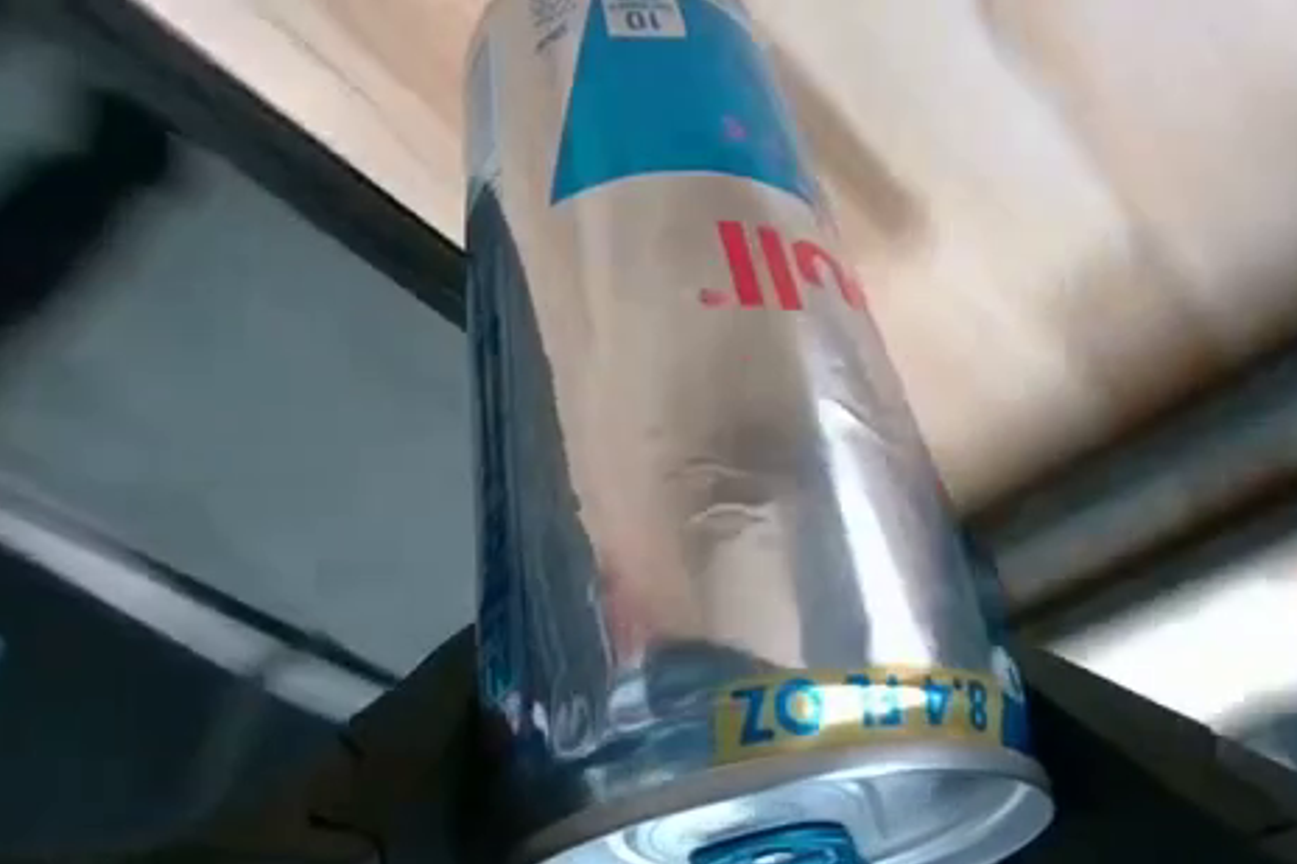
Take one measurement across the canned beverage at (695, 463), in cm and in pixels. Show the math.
True size ~ 4.5 cm
Edge pixels: (479, 475), (925, 452)
Size in the image = sqrt((925 - 479)**2 + (475 - 452)**2) = 447 px
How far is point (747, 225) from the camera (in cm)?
9.7
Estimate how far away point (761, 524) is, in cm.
7.6
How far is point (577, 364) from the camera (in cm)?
8.9
